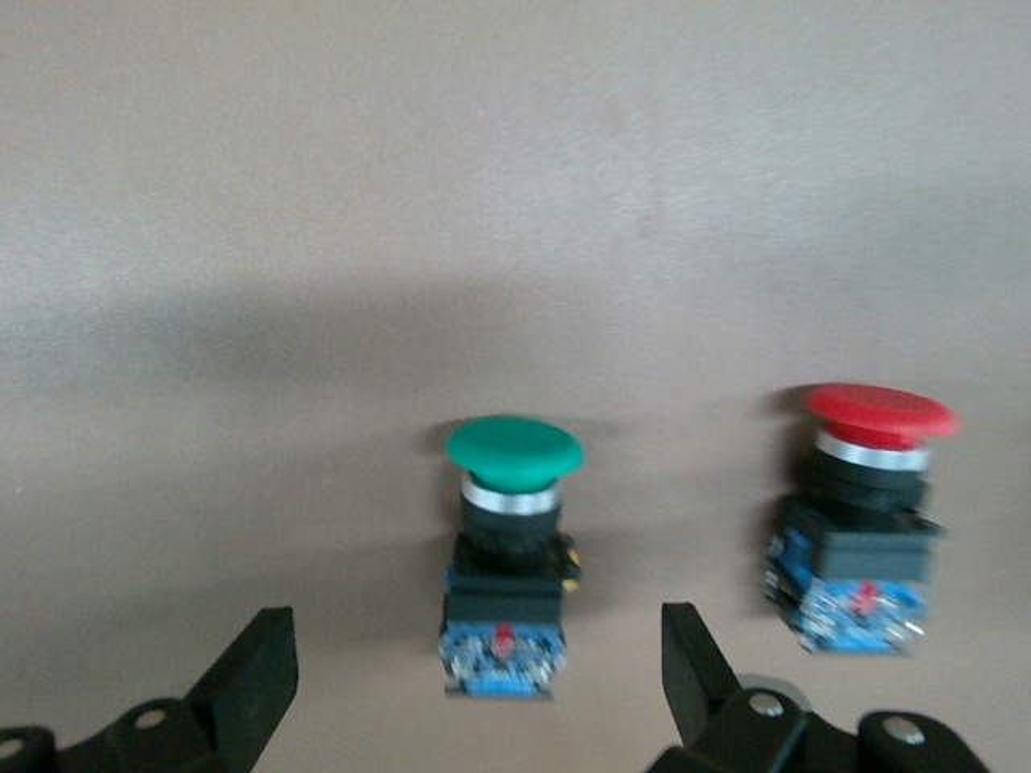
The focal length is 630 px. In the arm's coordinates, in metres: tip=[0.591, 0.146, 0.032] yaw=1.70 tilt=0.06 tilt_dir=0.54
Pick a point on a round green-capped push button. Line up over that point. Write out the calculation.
Round green-capped push button: pixel (517, 454)
Spot straight below the gripper: (479, 595)
Offset right in the image ~ 0.011 m
Offset up in the image ~ 0.039 m
Image right, in the arm's axes = (cos(yaw), sin(yaw)) = (cos(1.70), sin(1.70)) = (-0.129, 0.992)
Image up, in the arm's axes = (-sin(yaw), cos(yaw)) = (-0.992, -0.129)
Move = offset right * image right + offset up * image up = 0.011 * (-0.129, 0.992) + 0.039 * (-0.992, -0.129) = (-0.040, 0.006) m
Target = tip + move = (0.591, 0.146) + (-0.040, 0.006) = (0.551, 0.152) m
Distance to move = sqrt((-0.040)**2 + 0.006**2) = 0.040 m
Lined up before the move (within 0.02 m)? 0.040 >= 0.02, so no
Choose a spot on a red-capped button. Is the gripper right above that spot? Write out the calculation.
Red-capped button: pixel (872, 417)
Spot straight below the gripper: (479, 595)
Offset right in the image ~ 0.109 m
Offset up in the image ~ 0.048 m
Image right, in the arm's axes = (cos(yaw), sin(yaw)) = (cos(1.70), sin(1.70)) = (-0.129, 0.992)
Image up, in the arm's axes = (-sin(yaw), cos(yaw)) = (-0.992, -0.129)
Move = offset right * image right + offset up * image up = 0.109 * (-0.129, 0.992) + 0.048 * (-0.992, -0.129) = (-0.062, 0.102) m
Target = tip + move = (0.591, 0.146) + (-0.062, 0.102) = (0.529, 0.248) m
Distance to move = sqrt((-0.062)**2 + 0.102**2) = 0.119 m
Lined up (within 0.02 m)? 0.119 >= 0.02, so no
